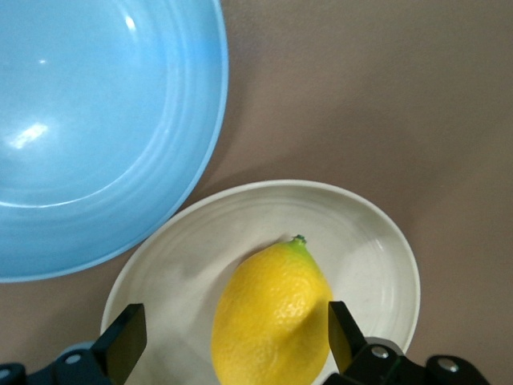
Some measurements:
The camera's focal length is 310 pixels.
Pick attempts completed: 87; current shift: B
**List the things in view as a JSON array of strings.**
["blue round dish", "white plate", "lemon", "black gripper fingers"]

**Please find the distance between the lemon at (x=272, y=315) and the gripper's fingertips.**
1.0 inches

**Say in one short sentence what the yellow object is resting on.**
The yellow object is resting on a white plate.

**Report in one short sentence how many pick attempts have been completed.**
87 pick attempts have been completed.

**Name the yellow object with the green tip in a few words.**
A lemon.

